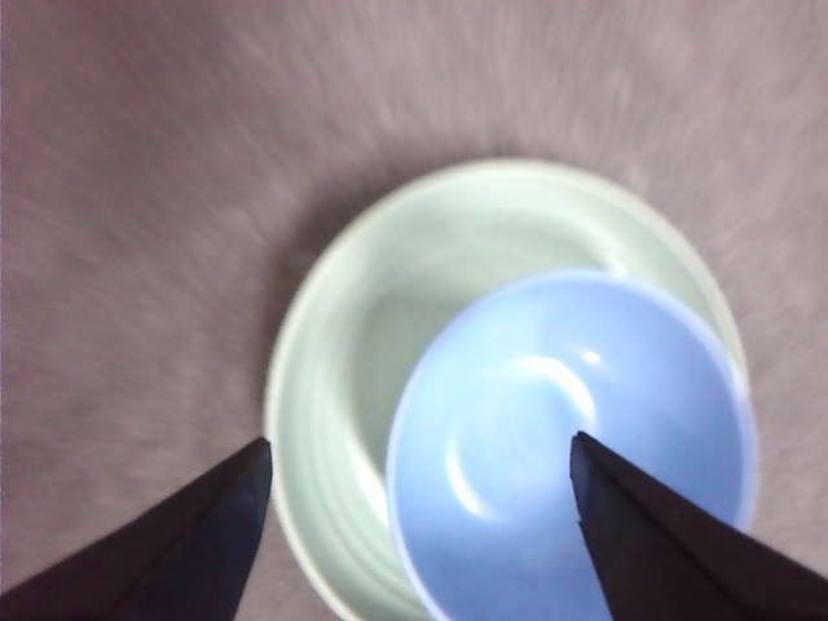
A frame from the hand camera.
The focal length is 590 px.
What's the remaining forward stroke to the bowl seen at (542, 388) in cm? Answer in a sentence.
The along-axis distance from the fingertips to the bowl seen at (542, 388) works out to 12 cm.
my fingertips and the plate seen at (374, 298), less than 22 cm apart?
Yes.
Is the bowl seen at (542, 388) rightward of where the gripper currently is?
Yes.
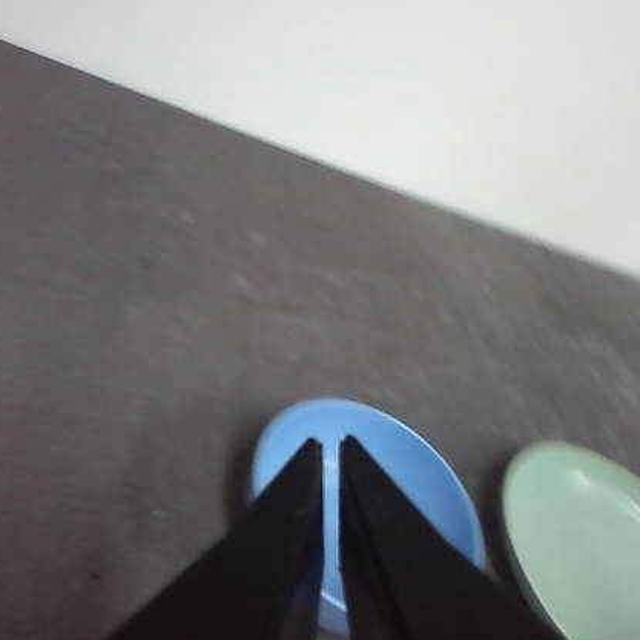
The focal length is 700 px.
What's the remaining forward stroke to the bowl seen at (425, 481) in cm? Answer in a sentence.
The along-axis distance from the fingertips to the bowl seen at (425, 481) works out to 25 cm.
Is the bowl seen at (425, 481) rightward of where the gripper currently is?
Yes.
